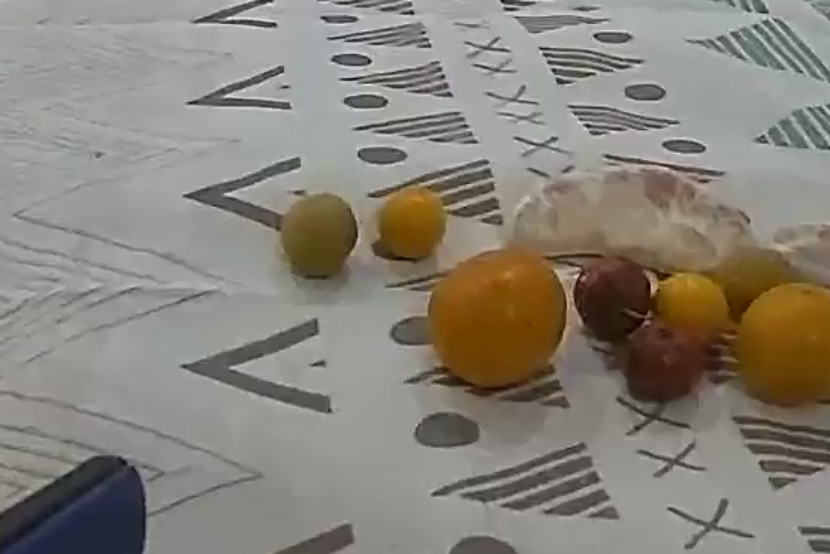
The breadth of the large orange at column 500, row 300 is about 4.0 cm.
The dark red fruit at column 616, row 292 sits 34.4 cm from the camera.
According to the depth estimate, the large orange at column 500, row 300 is 31.8 cm from the camera.
